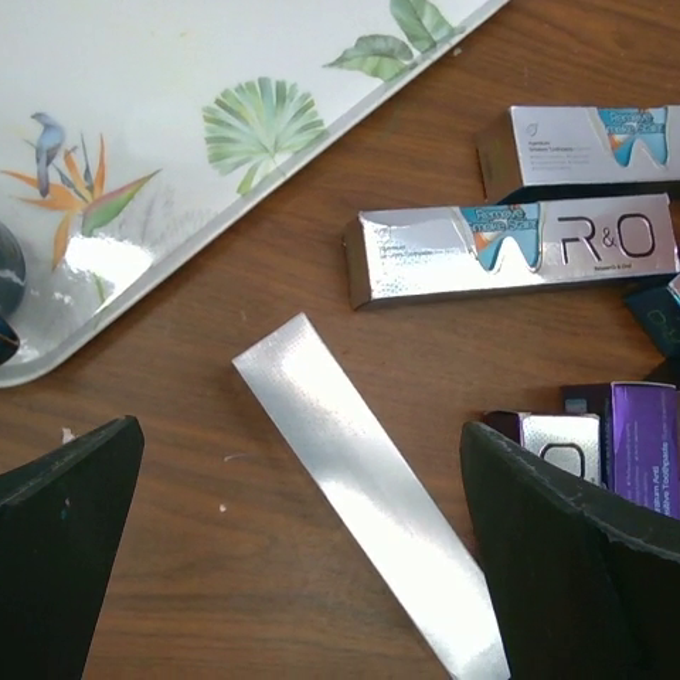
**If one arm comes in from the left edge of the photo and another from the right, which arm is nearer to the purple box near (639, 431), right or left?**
right

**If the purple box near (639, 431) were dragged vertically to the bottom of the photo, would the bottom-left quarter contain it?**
no

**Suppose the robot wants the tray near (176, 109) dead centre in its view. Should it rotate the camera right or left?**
left

